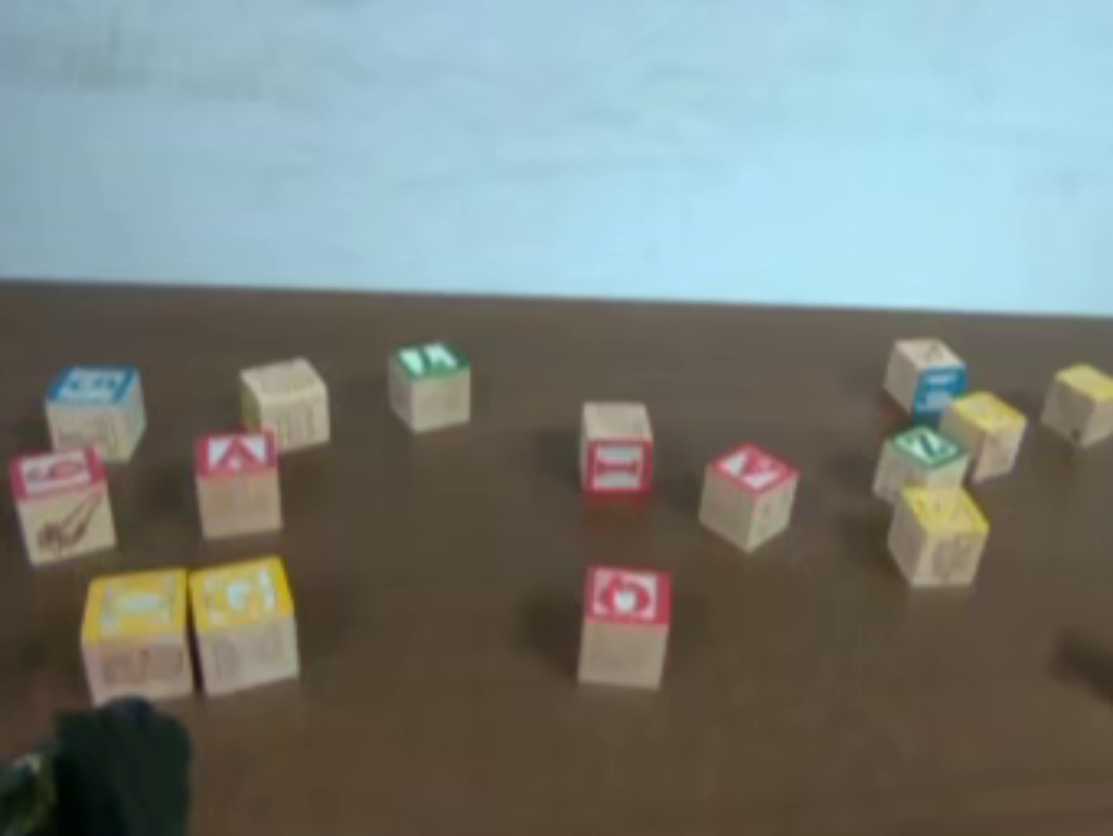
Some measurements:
Query: For an observer opposite the camera and looking at it, does the yellow cube located at (243, 618) appear to the left of the green-faced cube located at (425, 370)?
Result: no
Query: From the camera's view, is the claim 'the green-faced cube located at (425, 370) is not right of the yellow cube located at (243, 618)' mistaken?
Result: yes
